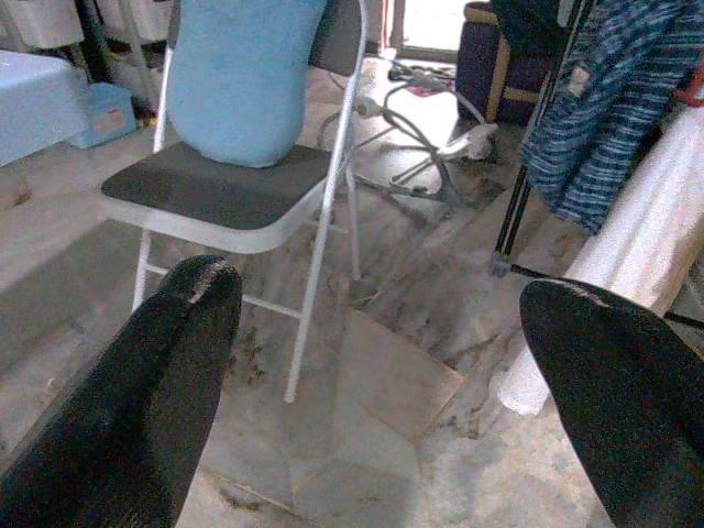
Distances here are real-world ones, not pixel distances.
* **Euclidean distance the point at (677, 125) to the point at (271, 383):** 826 millimetres
* **Euclidean distance the point at (560, 167) to the point at (197, 174):** 623 millimetres
* **Euclidean distance the point at (392, 339) to the point at (312, 28):** 686 millimetres
